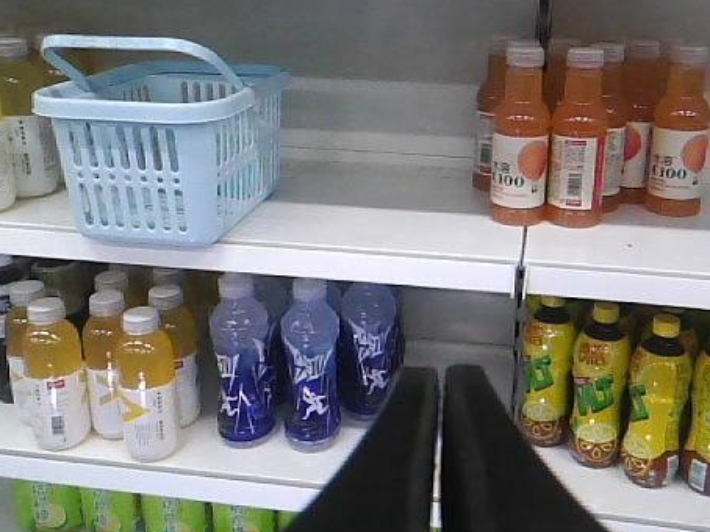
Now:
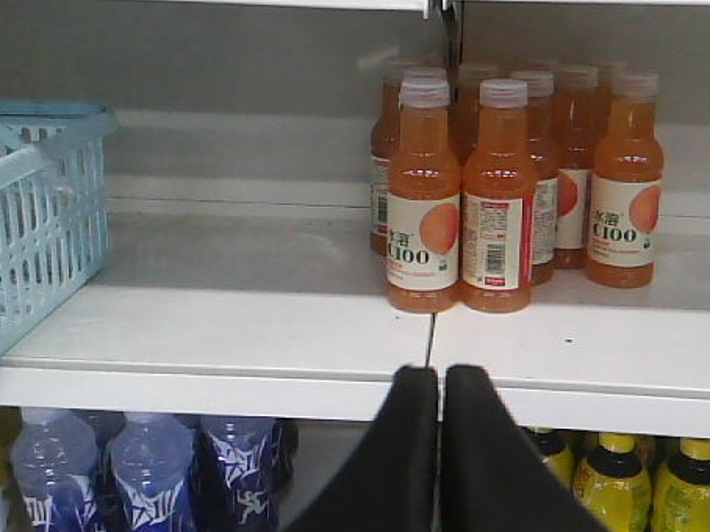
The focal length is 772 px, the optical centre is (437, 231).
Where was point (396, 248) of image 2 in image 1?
[499, 174]
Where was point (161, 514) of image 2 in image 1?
[316, 372]
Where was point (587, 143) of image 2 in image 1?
[649, 101]
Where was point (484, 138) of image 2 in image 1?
[569, 92]
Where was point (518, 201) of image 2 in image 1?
[593, 139]
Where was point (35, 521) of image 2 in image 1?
[223, 374]
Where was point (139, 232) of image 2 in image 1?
[294, 170]
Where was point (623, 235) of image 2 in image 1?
[676, 173]
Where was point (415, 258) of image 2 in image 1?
[513, 182]
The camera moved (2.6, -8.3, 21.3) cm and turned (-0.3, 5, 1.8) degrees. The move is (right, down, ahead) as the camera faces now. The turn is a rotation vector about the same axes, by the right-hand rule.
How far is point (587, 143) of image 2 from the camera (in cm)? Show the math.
In image 1: (649, 101)
Lens distortion: small
Without the rotation = (649, 101) rotated by (0.3, -5, -1.8) degrees = (574, 94)
Disparity in y = 94 - 143 = -49 px
Pixels from centre = 94 - 231 = -137 px
Depth = (focal length * move down - pixels from centre * move ahead) / disparity = (772 * (-8.3) - (-137) * 21.3) / (-49) = (-6407.6 - (-2918.1)) / (-49) = -3489.5 / (-49) = 71.2 cm
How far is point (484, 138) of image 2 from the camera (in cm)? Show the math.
In image 1: (569, 92)
Lens distortion: small
Without the rotation = (569, 92) rotated by (0.3, -5, -1.8) degrees = (496, 86)
Disparity in y = 86 - 138 = -52 px
Pixels from centre = 86 - 231 = -145 px
Depth = (focal length * move down - pixels from centre * move ahead) / disparity = (772 * (-8.3) - (-145) * 21.3) / (-52) = (-6407.6 - (-3088.5)) / (-52) = -3319.1 / (-52) = 63.8 cm
